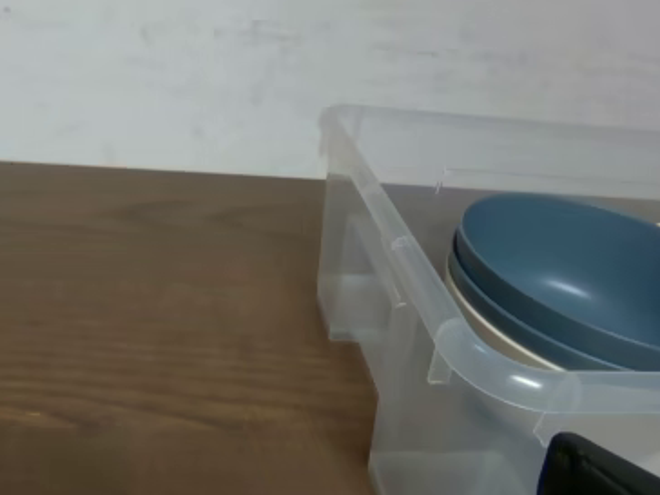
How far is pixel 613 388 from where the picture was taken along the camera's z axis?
0.622 ft

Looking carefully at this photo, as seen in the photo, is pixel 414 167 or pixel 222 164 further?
pixel 222 164

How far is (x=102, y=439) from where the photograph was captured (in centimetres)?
29.1

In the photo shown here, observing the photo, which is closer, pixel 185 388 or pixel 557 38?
pixel 185 388

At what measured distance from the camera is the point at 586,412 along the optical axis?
18.7 centimetres

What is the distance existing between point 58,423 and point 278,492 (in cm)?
12.1

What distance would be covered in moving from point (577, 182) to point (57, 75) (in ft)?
1.515

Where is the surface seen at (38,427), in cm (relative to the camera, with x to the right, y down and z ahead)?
(-15.3, 9.5, 28.9)

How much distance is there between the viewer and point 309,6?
21.86 inches

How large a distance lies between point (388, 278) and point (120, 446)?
162 mm

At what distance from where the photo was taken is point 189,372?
0.347 metres

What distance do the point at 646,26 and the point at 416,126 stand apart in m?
0.363

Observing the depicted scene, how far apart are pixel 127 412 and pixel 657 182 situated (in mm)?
419

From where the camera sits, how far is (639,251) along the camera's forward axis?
403 mm

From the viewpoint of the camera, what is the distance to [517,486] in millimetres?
228

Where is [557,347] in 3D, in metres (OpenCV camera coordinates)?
(0.107, 0.048, 0.297)

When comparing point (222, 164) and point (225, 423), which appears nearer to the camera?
point (225, 423)

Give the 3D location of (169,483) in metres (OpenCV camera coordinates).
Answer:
(-0.079, 0.115, 0.277)

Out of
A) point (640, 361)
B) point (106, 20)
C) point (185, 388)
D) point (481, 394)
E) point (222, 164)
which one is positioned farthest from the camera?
point (222, 164)

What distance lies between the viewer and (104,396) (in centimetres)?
31.7

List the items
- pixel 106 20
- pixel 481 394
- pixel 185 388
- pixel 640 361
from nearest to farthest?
pixel 481 394
pixel 640 361
pixel 185 388
pixel 106 20

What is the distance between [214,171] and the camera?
0.615m

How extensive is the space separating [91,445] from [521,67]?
542 millimetres
